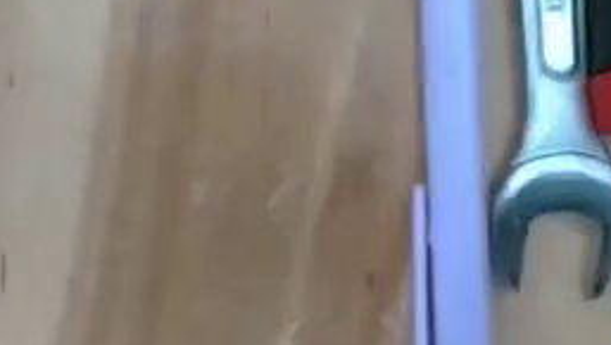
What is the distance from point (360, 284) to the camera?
0.13 metres

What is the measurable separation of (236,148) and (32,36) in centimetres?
3.4

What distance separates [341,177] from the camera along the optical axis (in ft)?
0.41

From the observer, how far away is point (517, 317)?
0.421ft

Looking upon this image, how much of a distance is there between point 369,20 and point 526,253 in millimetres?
47

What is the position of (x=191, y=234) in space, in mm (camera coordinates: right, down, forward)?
(-18, 10, 126)

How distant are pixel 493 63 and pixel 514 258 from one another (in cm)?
3.3

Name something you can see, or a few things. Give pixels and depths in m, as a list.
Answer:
- silver open-end wrench (547, 79): 0.121 m
- lilac pen (448, 174): 0.124 m

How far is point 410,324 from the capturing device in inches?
5.03

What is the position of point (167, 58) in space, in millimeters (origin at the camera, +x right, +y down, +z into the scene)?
(-21, -17, 125)

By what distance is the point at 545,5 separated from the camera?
0.396 feet

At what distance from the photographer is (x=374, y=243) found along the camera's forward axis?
0.416 ft

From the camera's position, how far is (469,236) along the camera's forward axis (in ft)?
0.41

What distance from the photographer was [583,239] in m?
0.13

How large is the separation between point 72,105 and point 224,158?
2.4 cm
